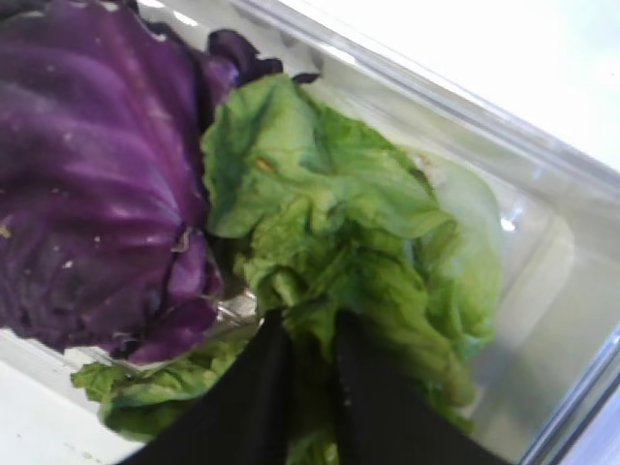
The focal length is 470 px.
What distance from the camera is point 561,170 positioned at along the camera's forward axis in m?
0.130

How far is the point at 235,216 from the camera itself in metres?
0.111

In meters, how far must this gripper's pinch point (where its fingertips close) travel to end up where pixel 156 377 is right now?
0.048

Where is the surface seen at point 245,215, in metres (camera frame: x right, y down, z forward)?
(-0.016, -0.001, 0.111)

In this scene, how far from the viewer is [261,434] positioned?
6.9 centimetres

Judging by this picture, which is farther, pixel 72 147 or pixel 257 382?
pixel 72 147

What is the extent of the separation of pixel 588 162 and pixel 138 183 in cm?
11.6

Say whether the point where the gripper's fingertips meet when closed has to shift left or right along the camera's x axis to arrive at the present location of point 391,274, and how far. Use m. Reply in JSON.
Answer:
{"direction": "right", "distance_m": 0.018}

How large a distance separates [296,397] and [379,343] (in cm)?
2.2

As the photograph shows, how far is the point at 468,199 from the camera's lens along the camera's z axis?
126 mm

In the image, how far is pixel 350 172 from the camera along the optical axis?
0.116 m

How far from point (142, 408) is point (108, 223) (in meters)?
0.058

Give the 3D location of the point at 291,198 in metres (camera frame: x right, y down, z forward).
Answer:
(-0.005, -0.005, 0.110)

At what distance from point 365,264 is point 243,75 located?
5.3 centimetres

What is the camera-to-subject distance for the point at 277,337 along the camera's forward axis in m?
0.100

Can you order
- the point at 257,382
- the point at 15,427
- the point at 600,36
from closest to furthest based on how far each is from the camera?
the point at 257,382 < the point at 600,36 < the point at 15,427

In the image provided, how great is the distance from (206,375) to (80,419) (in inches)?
2.65

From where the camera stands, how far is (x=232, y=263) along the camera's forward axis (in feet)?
0.398

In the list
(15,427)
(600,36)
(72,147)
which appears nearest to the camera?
(72,147)

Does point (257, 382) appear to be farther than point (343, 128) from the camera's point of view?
No

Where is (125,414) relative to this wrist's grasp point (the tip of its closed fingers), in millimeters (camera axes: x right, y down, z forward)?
(-52, 22, 15)

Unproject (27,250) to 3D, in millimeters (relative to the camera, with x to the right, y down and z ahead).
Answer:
(-69, 8, 116)

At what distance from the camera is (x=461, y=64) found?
13.0 centimetres

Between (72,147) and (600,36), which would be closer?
(72,147)

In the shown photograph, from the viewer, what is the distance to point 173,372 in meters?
0.133

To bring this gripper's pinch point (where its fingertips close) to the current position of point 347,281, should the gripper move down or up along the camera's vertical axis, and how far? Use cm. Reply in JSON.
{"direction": "up", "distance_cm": 1.8}
